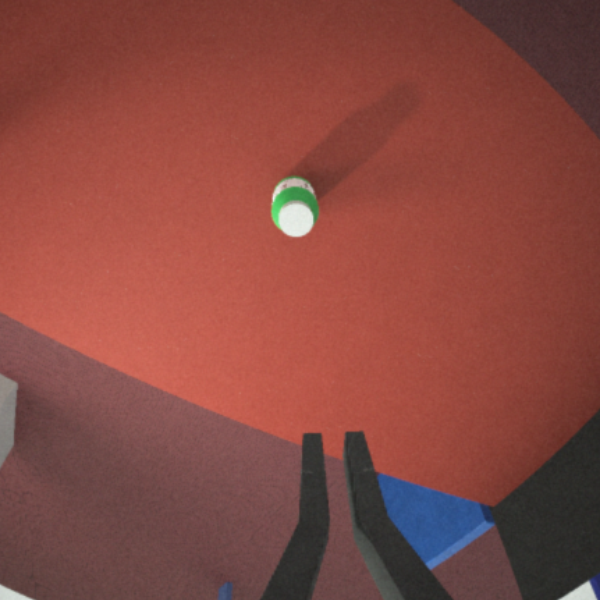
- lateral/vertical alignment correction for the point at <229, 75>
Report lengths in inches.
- Left: 3 inches, up: 5 inches.
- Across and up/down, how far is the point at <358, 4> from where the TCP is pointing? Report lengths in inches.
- Right: 2 inches, up: 8 inches.
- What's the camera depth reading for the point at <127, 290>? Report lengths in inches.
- Roughly 19 inches.
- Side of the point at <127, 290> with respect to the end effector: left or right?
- Left.
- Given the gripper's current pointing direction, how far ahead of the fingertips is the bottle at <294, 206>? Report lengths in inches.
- Roughly 10 inches.
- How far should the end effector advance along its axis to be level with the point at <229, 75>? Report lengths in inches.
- Roughly 14 inches.
